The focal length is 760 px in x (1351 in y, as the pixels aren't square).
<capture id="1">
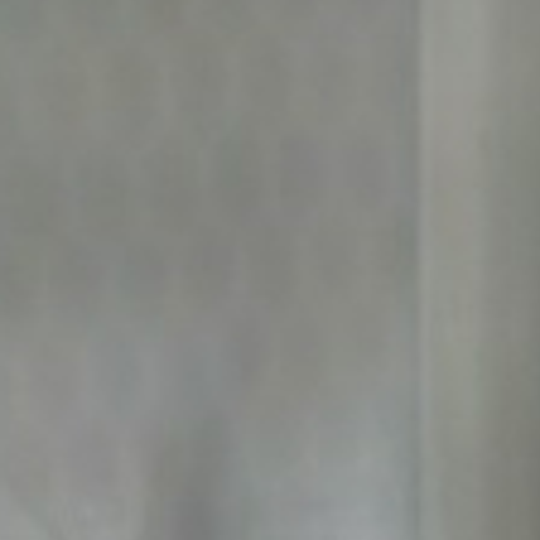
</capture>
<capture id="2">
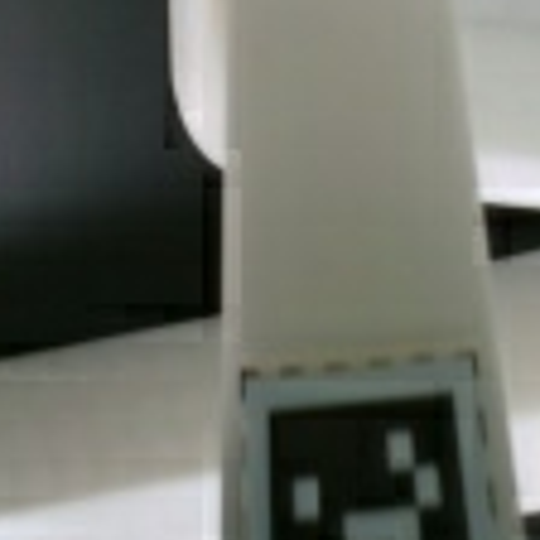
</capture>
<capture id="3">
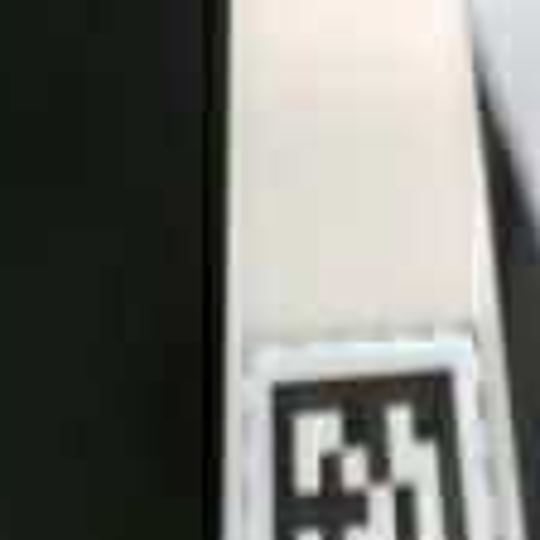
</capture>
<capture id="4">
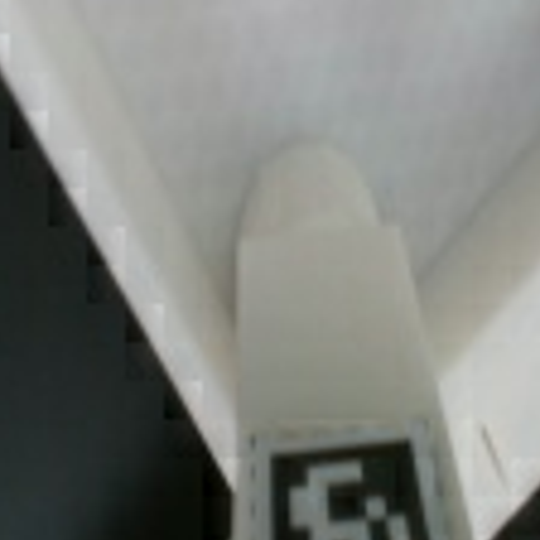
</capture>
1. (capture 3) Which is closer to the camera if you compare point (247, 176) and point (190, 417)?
point (247, 176)
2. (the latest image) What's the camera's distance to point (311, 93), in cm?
16.9
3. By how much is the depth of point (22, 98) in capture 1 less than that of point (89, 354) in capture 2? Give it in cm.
12.8
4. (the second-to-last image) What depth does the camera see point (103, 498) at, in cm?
15.1
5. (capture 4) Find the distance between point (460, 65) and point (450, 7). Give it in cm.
0.8
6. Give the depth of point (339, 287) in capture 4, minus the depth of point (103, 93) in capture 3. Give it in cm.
-7.6
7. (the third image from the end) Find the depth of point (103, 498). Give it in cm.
17.9
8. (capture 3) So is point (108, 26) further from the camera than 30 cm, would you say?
No.
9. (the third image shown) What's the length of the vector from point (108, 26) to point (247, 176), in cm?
10.3
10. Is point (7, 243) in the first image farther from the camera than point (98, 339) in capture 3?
No.
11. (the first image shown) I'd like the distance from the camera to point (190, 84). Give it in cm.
7.0
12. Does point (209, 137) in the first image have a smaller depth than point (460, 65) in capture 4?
Yes.
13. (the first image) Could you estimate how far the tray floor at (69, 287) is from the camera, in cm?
7.3
